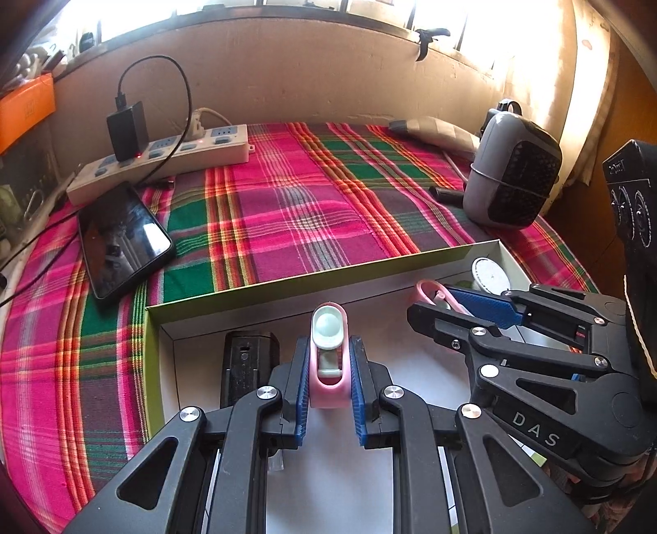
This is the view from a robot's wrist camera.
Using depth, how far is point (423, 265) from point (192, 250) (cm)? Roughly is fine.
Estimated: 16 cm.
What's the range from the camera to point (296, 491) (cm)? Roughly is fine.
It's roughly 9 cm from the lens.
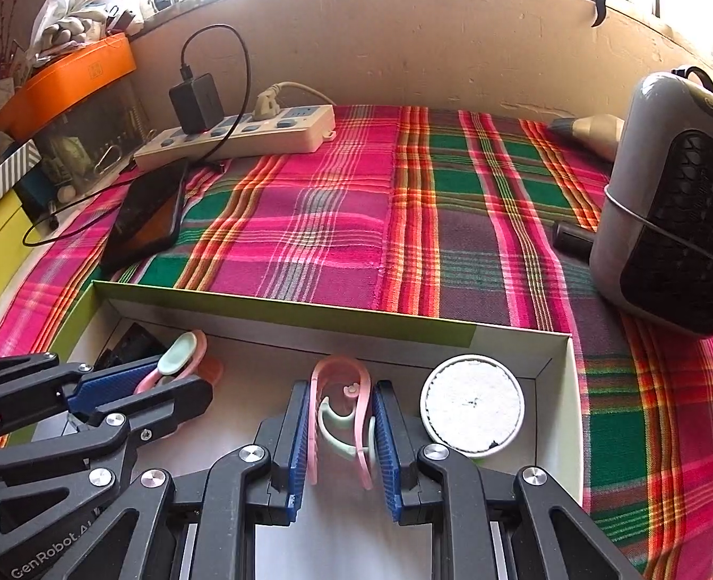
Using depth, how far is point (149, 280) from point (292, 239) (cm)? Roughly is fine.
Estimated: 10 cm.
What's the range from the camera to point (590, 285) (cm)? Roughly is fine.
It's roughly 16 cm from the lens.
